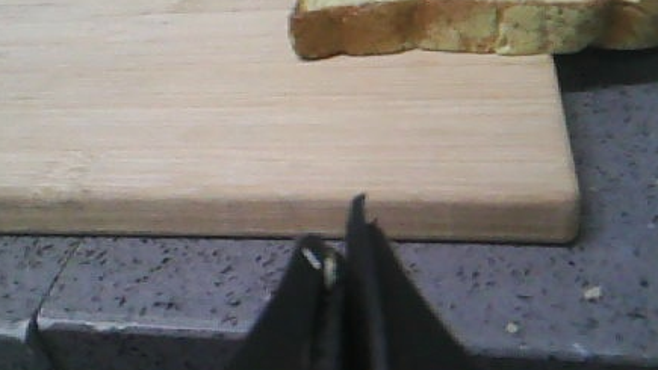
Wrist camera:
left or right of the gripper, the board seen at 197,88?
left
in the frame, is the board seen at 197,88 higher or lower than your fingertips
higher
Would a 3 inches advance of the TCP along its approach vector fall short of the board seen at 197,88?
yes
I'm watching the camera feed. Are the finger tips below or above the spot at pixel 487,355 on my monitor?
above
